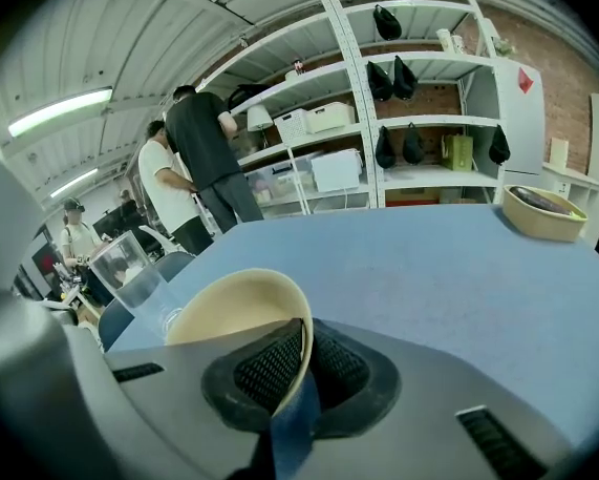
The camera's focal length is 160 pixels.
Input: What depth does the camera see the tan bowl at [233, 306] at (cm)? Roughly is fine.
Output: I'd estimate 14 cm.
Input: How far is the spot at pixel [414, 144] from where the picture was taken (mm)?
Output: Around 732 mm.
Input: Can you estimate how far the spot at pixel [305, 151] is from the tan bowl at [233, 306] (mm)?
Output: Close to 1721 mm.
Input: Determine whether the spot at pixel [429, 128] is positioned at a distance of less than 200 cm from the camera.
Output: yes
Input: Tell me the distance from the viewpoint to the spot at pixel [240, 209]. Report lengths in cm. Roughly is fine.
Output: I'd say 96 cm.
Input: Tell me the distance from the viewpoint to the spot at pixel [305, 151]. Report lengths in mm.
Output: I'd say 1543 mm.
